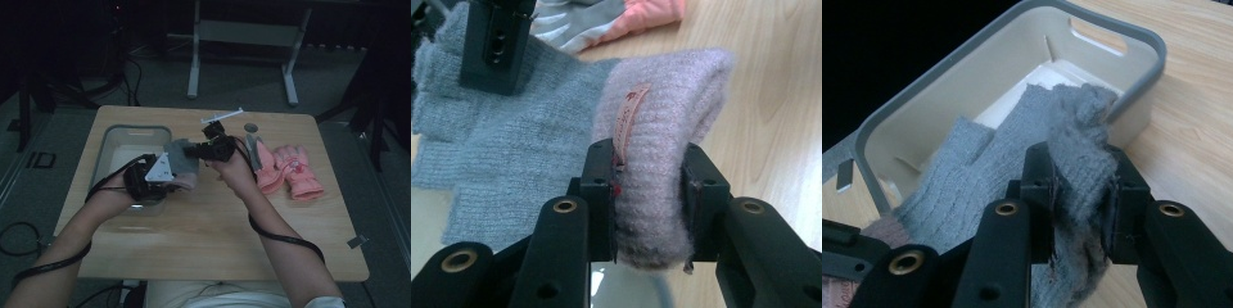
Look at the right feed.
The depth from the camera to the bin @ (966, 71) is 0.33 m.
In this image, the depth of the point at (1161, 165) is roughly 0.26 m.
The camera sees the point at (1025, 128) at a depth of 0.13 m.
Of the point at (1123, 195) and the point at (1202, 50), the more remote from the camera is the point at (1202, 50).
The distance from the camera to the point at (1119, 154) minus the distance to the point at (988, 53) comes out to -0.24 m.
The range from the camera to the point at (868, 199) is 0.36 m.
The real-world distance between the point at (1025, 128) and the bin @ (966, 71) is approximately 0.23 m.
